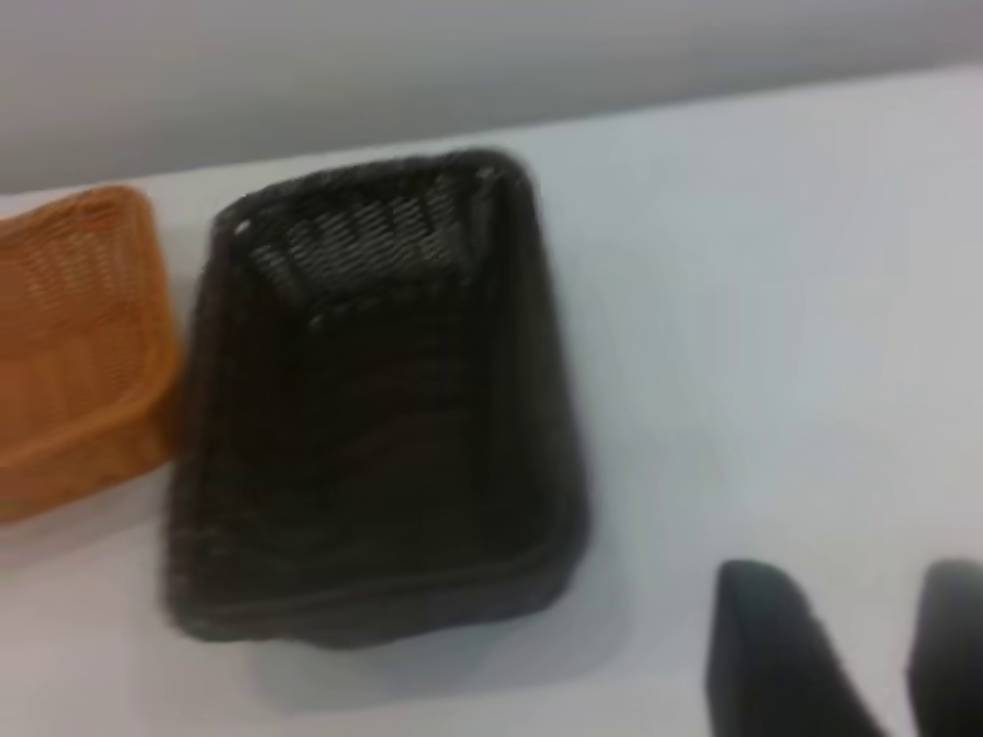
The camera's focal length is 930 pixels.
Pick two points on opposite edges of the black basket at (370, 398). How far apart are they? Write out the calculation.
True size: about 19.1 cm
Edge pixels: (183, 434), (564, 371)
Size in pixels = sqrt((564 - 183)^2 + (434 - 371)^2) = 386 px
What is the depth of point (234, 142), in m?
0.781
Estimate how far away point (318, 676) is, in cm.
47.8
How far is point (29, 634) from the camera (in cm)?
51.8
